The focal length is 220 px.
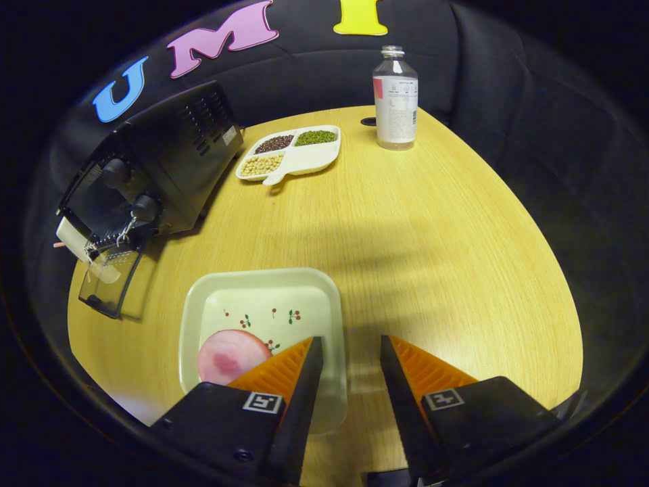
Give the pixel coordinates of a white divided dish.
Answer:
[305,159]

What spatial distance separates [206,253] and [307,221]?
13.2cm

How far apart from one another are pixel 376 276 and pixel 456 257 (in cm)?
7.6

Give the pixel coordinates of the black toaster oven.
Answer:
(158, 163)

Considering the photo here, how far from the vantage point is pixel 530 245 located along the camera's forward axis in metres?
0.154

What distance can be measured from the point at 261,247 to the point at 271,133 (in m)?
0.342

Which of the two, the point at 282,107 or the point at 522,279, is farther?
the point at 282,107

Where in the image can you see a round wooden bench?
(423, 258)

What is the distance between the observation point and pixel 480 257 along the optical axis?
165 mm

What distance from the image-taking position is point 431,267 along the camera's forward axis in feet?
0.564

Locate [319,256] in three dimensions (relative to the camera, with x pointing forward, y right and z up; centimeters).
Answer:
(20.4, -0.5, -1.4)

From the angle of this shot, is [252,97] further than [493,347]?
Yes

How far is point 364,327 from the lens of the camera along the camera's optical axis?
156mm

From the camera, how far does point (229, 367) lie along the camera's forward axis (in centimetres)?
14.3

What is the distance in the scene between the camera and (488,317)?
0.132 metres

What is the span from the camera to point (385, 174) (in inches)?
10.00

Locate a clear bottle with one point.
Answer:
(395,97)

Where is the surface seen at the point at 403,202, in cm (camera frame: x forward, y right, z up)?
(22.1, 8.3, 5.1)

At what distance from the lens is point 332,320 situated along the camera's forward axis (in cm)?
16.0

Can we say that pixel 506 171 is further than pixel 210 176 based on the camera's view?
Yes

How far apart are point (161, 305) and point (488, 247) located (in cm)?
37.1
